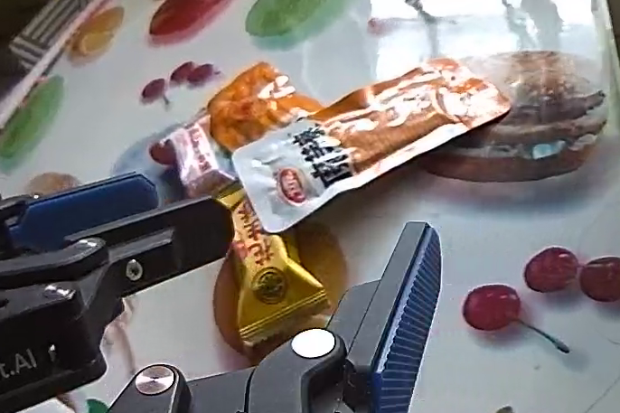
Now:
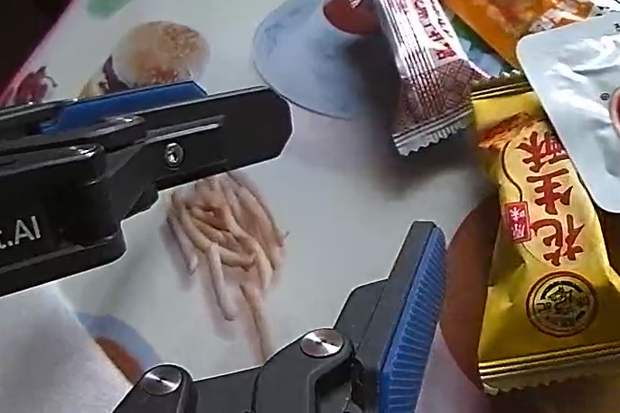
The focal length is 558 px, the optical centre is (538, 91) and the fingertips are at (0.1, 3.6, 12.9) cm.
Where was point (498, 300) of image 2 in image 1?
[242, 292]
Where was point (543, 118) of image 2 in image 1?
[244, 192]
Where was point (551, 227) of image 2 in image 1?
[256, 247]
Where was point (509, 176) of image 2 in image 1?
[236, 228]
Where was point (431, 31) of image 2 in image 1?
[199, 155]
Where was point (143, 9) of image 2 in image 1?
[35, 165]
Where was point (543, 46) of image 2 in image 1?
[246, 152]
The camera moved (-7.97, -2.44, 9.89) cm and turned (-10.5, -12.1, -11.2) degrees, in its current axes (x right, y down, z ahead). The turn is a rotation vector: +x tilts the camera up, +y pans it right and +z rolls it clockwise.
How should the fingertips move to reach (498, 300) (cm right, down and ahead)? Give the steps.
Match in image 1: (242, 292)
Lens distortion: too large to triangulate
Depth ≈ 11.2 cm
Right of the camera ≈ -0.8 cm
Down from the camera ≈ 4.4 cm
Offset = (right, down, depth) − fingertips = (-0.8, 4.4, 11.2) − (0.1, 3.6, 12.9) = (-0.9, 0.8, -1.7) cm
If I closed now, would that point be between the fingertips? yes
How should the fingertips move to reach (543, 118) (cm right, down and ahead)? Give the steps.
Match in image 1: (244, 192)
Lens distortion: too large to triangulate
Depth ≈ 13.4 cm
Right of the camera = (x − centre x) × depth / focal length = (543 − 538) × 13.4 / 558 = 0.1 cm
Down from the camera = (y − centre y) × depth / focal length = (118 − 91) × 13.4 / 558 = 0.6 cm
Offset = (right, down, depth) − fingertips = (0.1, 0.6, 13.4) − (0.1, 3.6, 12.9) = (0.0, -3.0, 0.5) cm
If I closed now, would that point be between the fingertips? no
